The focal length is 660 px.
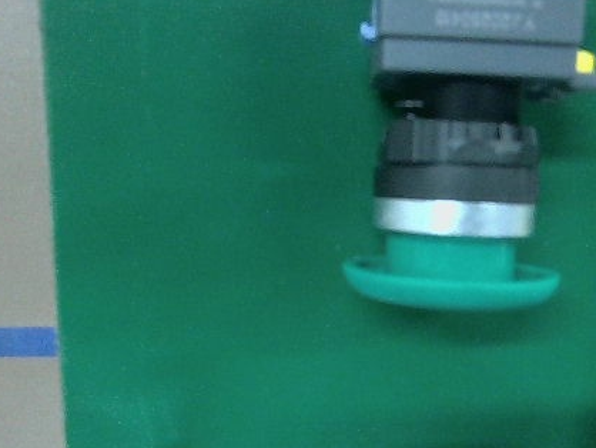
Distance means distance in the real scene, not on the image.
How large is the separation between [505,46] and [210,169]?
0.195 ft

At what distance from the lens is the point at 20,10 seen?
0.661 feet

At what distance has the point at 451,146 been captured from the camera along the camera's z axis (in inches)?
4.32

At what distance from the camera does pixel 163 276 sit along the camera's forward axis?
136 millimetres

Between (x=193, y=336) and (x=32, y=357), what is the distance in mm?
104

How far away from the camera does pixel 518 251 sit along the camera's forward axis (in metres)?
0.13

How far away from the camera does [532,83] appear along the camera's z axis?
4.42 inches

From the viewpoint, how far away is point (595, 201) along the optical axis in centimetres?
13.0

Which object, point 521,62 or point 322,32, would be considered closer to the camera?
point 521,62

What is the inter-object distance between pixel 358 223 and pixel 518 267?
0.108 ft

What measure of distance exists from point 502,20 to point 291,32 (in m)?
0.04

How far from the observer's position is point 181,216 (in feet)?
0.44

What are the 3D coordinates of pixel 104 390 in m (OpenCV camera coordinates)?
(-0.041, 0.035, 0.141)

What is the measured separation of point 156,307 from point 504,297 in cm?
7.0

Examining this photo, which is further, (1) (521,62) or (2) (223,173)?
(2) (223,173)

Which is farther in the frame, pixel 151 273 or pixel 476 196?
pixel 151 273

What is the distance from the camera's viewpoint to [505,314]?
5.29 inches

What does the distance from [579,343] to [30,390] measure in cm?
17.2

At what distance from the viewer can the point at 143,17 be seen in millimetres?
129

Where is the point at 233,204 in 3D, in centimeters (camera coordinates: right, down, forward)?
(-1.3, -0.4, 13.4)

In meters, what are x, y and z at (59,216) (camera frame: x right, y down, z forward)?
(-0.048, -0.001, 0.135)
